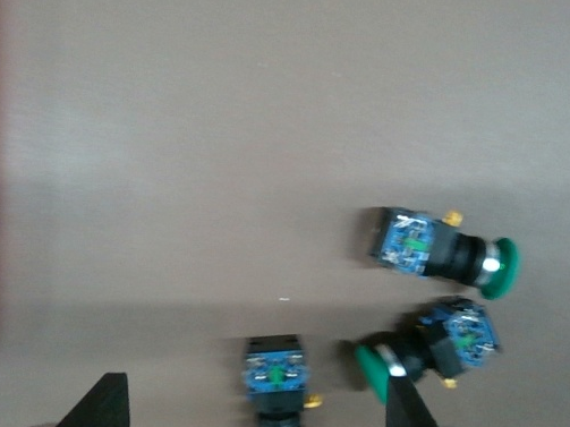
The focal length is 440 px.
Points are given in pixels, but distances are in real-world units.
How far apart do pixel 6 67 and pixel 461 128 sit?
27.0 centimetres

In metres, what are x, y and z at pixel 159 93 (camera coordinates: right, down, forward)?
(-0.074, -0.070, 0.260)

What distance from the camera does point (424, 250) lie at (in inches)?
9.68

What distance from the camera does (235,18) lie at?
260 millimetres

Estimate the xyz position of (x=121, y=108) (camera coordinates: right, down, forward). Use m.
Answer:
(-0.095, -0.061, 0.259)

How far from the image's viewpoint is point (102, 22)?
0.838ft

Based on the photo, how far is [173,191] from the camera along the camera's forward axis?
26.4cm

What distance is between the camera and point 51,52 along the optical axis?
25.5cm

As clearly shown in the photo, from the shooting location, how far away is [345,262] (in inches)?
10.73

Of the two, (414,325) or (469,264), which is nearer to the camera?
(469,264)

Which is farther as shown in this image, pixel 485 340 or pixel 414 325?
pixel 414 325

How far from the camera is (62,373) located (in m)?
0.267

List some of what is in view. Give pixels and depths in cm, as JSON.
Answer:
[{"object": "green button", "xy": [428, 348], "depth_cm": 25.3}, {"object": "red button", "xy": [275, 395], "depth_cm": 24.6}]

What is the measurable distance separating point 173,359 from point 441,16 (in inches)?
10.43

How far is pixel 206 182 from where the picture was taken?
0.265 m

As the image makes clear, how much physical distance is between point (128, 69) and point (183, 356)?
0.576 feet

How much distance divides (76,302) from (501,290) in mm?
252
